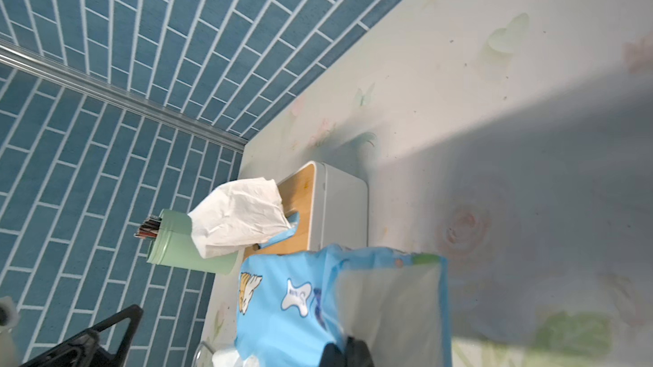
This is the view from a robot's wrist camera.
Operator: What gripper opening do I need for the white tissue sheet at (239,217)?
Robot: Side to side, the width of the white tissue sheet at (239,217) is about 0.071 metres.
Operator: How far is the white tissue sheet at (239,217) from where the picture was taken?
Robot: From the viewpoint of this photo, the white tissue sheet at (239,217) is 0.332 metres away.
